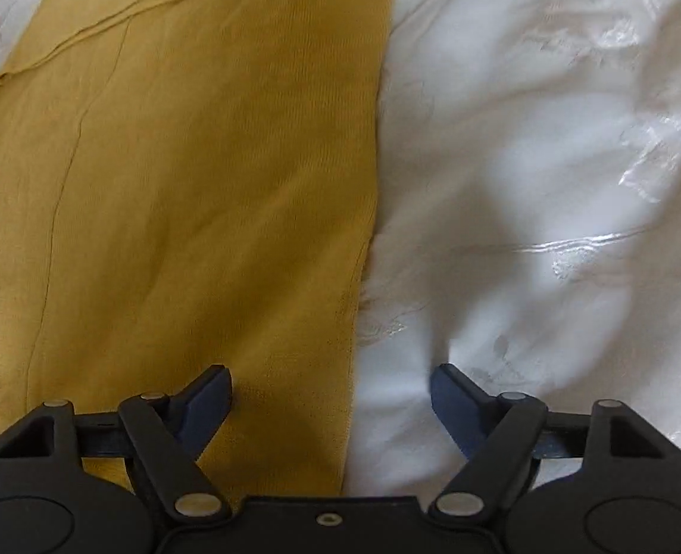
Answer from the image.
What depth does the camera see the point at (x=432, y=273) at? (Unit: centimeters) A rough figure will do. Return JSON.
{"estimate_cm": 15}

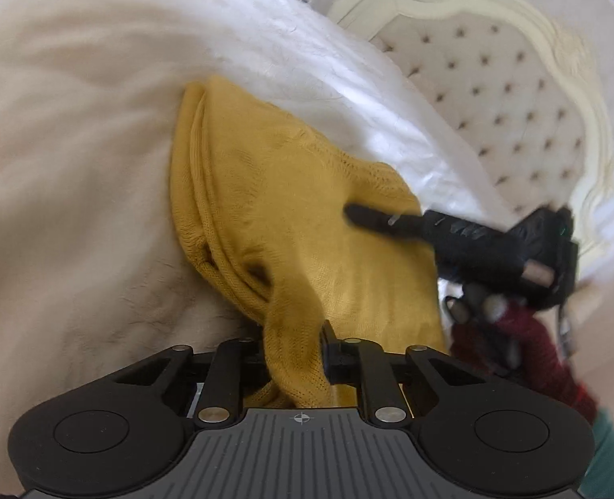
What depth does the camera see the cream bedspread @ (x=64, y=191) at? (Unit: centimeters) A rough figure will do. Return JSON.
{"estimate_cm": 9}

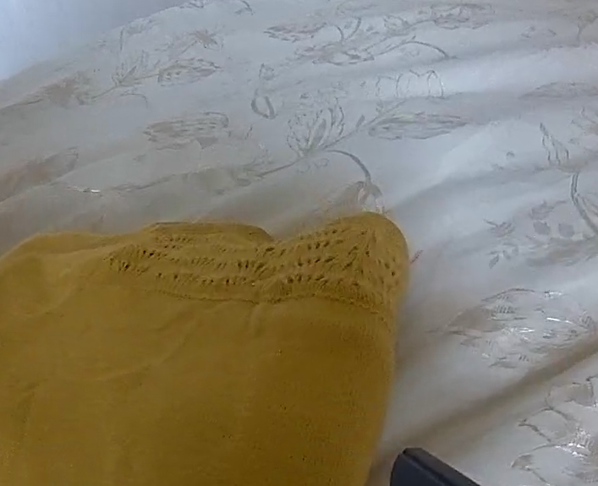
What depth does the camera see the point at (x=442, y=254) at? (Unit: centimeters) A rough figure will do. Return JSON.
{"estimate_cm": 29}

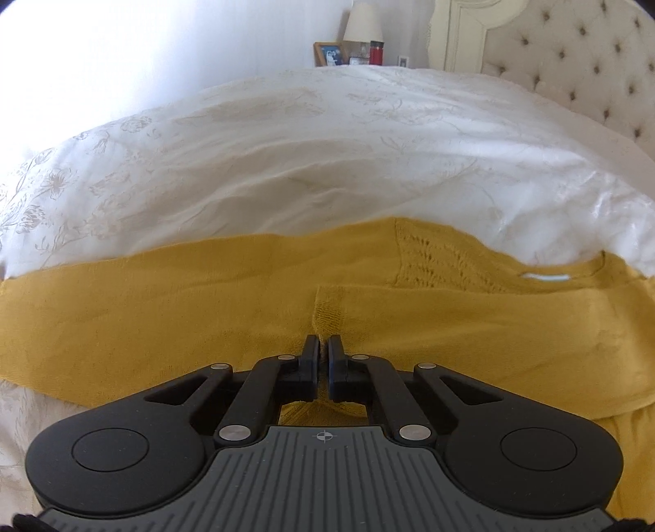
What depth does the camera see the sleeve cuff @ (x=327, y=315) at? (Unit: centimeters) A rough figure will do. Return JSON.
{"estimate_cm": 16}

